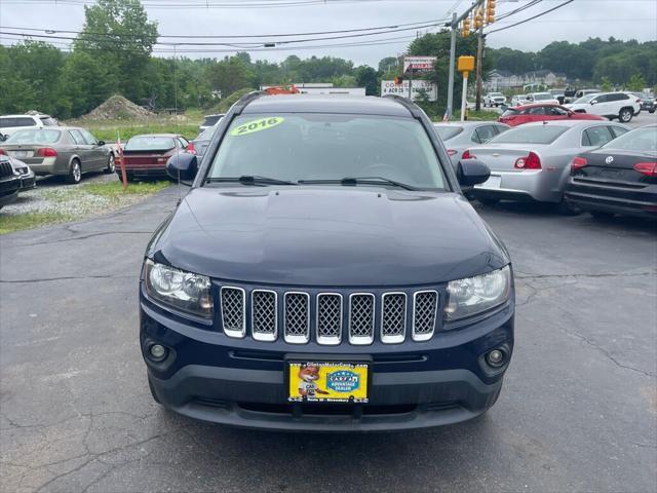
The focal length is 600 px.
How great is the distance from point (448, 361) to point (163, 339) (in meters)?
1.29

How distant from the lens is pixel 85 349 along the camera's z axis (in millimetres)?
4512

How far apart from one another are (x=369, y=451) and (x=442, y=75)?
157 feet

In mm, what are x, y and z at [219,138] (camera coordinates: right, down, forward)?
(-760, -753, 4148)

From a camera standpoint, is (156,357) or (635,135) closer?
(156,357)

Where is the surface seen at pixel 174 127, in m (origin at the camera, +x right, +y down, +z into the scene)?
(-10.50, -8.06, 40.53)

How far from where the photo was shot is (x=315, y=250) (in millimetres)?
2740

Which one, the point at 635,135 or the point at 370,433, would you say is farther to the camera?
the point at 635,135

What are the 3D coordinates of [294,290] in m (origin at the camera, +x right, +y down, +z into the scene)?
(-0.15, 0.19, 2.57)

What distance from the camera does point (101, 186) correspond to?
49.8 ft

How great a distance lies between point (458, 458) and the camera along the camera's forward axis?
3.13 meters

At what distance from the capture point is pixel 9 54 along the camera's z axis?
68.9m

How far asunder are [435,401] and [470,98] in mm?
72054

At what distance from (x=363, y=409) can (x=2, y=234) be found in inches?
315

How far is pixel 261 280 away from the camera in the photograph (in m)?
2.60

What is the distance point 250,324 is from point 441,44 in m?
51.3

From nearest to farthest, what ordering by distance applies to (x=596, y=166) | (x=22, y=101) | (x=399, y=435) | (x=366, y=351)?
1. (x=366, y=351)
2. (x=399, y=435)
3. (x=596, y=166)
4. (x=22, y=101)

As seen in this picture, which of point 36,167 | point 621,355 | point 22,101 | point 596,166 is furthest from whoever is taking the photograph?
point 22,101

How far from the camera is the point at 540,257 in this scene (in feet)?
24.6

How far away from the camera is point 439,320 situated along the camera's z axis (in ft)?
8.79

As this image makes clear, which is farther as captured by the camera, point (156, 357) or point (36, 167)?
point (36, 167)

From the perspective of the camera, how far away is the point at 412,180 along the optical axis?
387 cm

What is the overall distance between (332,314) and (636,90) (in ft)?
244
